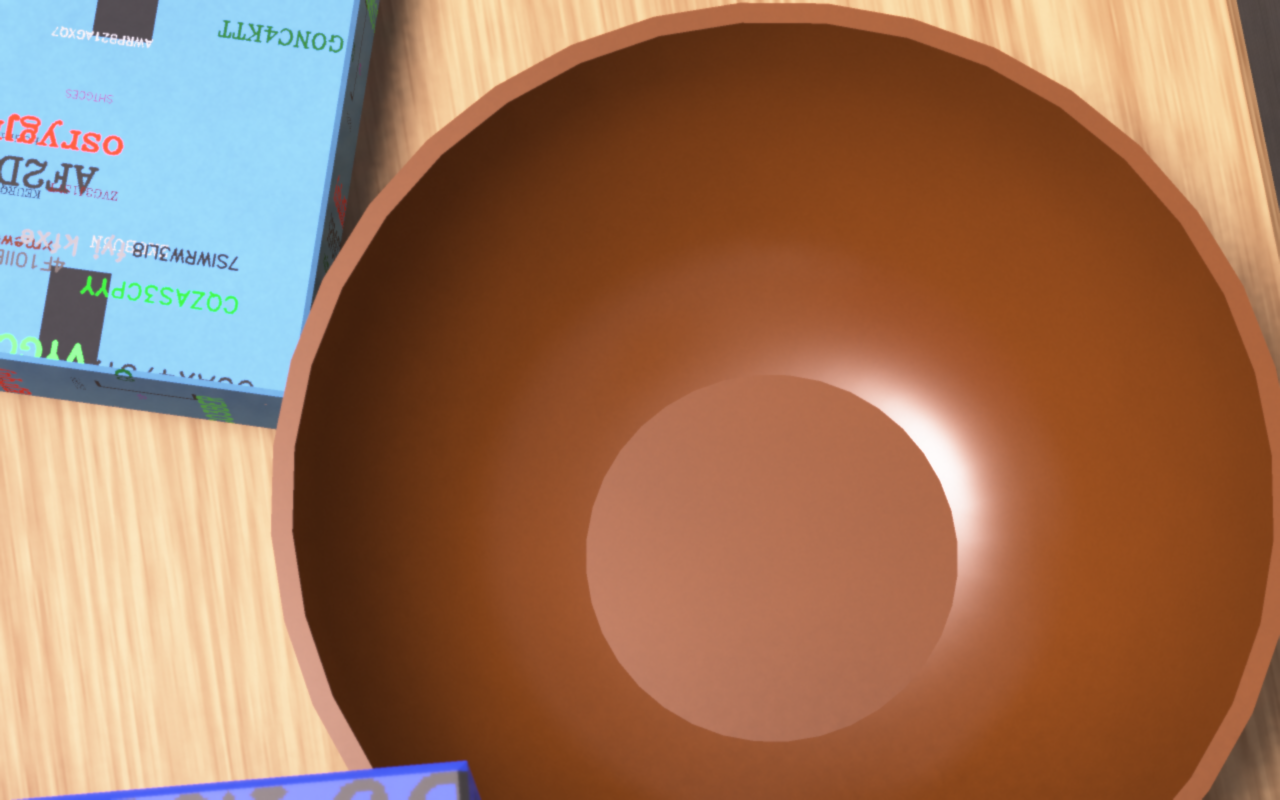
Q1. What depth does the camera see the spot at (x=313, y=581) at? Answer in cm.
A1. 58.9 centimetres

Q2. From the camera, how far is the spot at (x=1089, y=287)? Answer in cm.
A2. 61.8 centimetres

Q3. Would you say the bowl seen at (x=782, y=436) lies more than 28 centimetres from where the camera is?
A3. Yes

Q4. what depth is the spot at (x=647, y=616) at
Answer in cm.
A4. 63.3 centimetres

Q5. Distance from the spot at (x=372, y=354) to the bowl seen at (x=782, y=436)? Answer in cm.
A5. 7.0 centimetres

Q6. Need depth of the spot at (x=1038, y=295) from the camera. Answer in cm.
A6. 62.6 centimetres

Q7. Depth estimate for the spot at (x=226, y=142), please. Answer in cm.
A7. 62.4 centimetres

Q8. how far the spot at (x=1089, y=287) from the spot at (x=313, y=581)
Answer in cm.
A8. 12.4 centimetres

